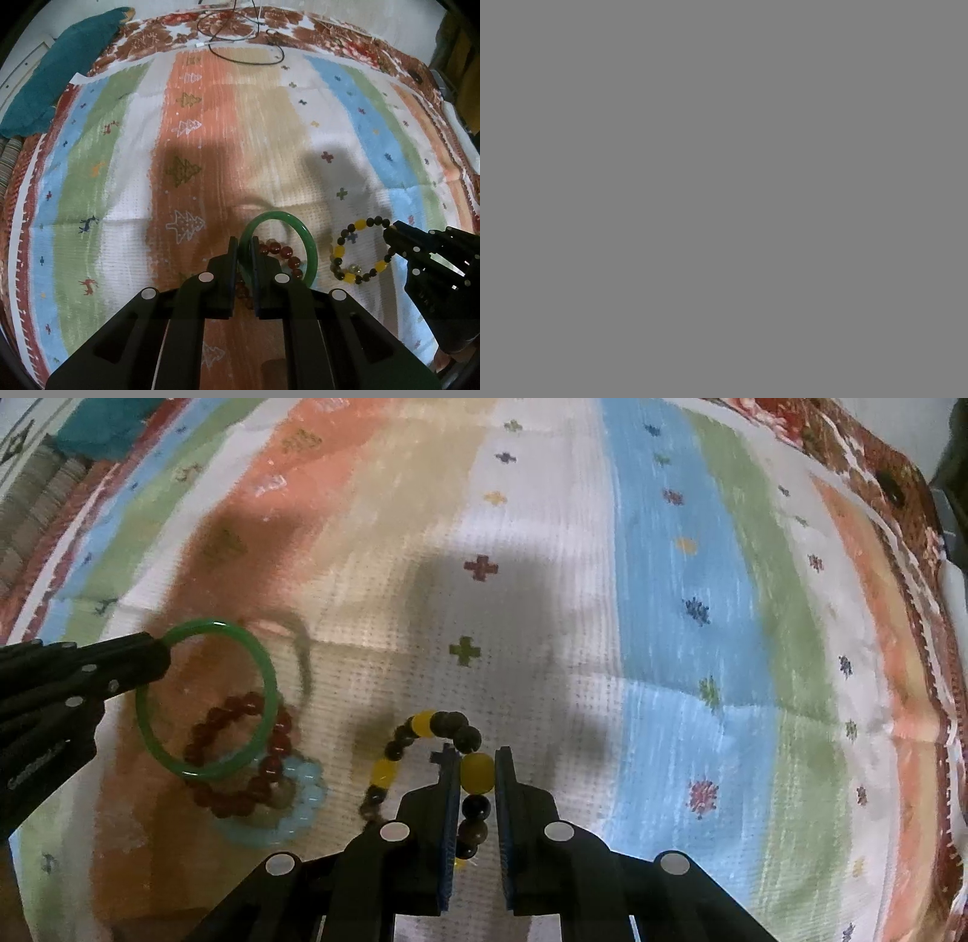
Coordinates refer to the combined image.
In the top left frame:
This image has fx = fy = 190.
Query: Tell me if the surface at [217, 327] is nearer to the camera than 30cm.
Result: Yes.
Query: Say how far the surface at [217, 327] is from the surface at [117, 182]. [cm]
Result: Approx. 20.6cm.
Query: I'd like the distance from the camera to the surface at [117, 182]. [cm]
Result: Approx. 19.6cm.
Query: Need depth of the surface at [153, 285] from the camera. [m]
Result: Approx. 0.156m.
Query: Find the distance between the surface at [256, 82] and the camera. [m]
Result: Approx. 0.284m.
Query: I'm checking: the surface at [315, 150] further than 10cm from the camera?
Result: Yes.
